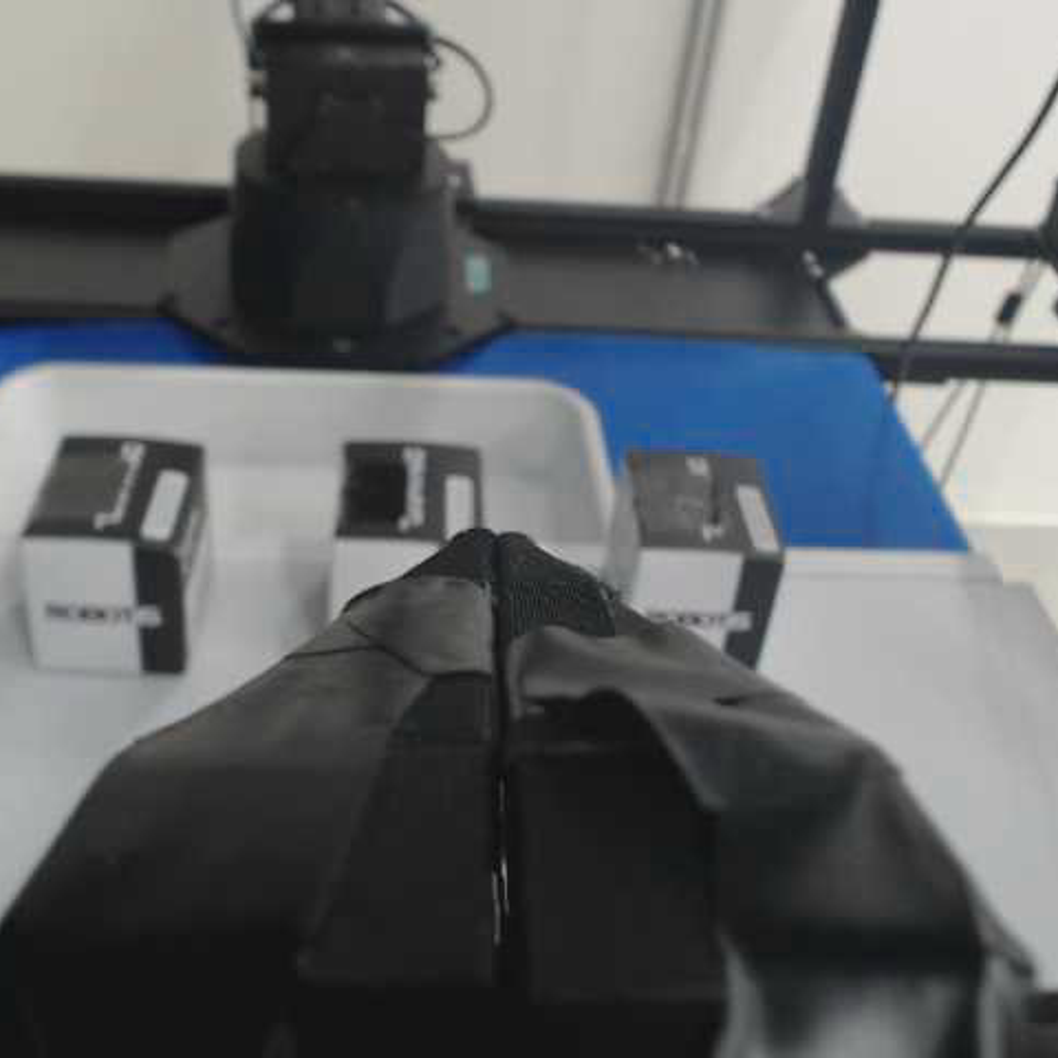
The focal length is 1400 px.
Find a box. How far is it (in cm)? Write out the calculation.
Pixel: (115, 563)
Edge pixels: (114, 437), (114, 671)
Span in pixels = 671 - 437 = 234 px
Physical span ≈ 7.7 cm
Depth = focal length × physical span / span in pixels = 1400 × 7.7 / 234 = 46.1 cm
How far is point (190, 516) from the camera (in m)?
0.445
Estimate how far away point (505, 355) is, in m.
0.780
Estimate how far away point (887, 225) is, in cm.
95.9
